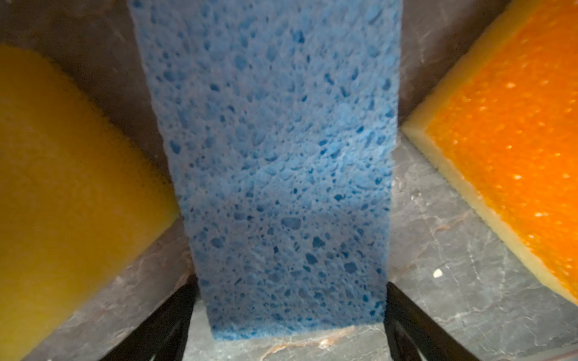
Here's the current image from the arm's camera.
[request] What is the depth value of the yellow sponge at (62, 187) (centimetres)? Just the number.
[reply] 5
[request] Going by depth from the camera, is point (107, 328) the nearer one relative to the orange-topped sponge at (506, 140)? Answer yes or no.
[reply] no
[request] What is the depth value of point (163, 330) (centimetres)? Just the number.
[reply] 7
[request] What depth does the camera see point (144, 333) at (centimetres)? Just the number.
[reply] 7
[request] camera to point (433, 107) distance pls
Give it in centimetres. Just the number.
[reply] 7
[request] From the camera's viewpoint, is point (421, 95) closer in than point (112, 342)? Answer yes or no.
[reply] yes
